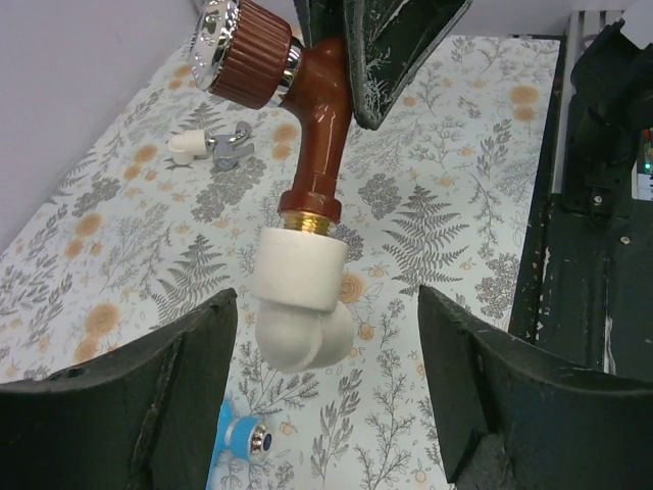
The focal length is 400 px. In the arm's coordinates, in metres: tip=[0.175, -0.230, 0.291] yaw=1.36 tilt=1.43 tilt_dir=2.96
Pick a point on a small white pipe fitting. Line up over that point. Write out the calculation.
Small white pipe fitting: at (304, 327)
Spot straight below the gripper: (328, 301)
Offset right in the image ≈ -0.010 m
Offset up in the image ≈ -0.008 m
Image right, in the arm's axes = (cos(yaw), sin(yaw)) = (cos(1.36), sin(1.36)) = (0.209, 0.978)
Image up, in the arm's axes = (-sin(yaw), cos(yaw)) = (-0.978, 0.209)
Move = offset right * image right + offset up * image up = -0.010 * (0.209, 0.978) + (-0.008) * (-0.978, 0.209) = (0.006, -0.011) m
Goal = tip + move = (0.175, -0.230) + (0.006, -0.011) = (0.181, -0.241) m
Length of the move = sqrt(0.006^2 + (-0.011)^2) = 0.013 m
Already lined up (within 0.02 m)? 0.013 < 0.02, so yes
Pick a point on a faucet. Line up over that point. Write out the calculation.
Faucet: at (248, 60)
Spot straight below the gripper: (328, 301)
Offset right in the image ≈ -0.019 m
Offset up in the image ≈ 0.073 m
Image right, in the arm's axes = (cos(yaw), sin(yaw)) = (cos(1.36), sin(1.36)) = (0.209, 0.978)
Image up, in the arm's axes = (-sin(yaw), cos(yaw)) = (-0.978, 0.209)
Move = offset right * image right + offset up * image up = -0.019 * (0.209, 0.978) + 0.073 * (-0.978, 0.209) = (-0.075, -0.003) m
Goal = tip + move = (0.175, -0.230) + (-0.075, -0.003) = (0.100, -0.233) m
Length of the move = sqrt((-0.075)^2 + (-0.003)^2) = 0.075 m
Already lined up (within 0.02 m)? 0.075 >= 0.02, so no
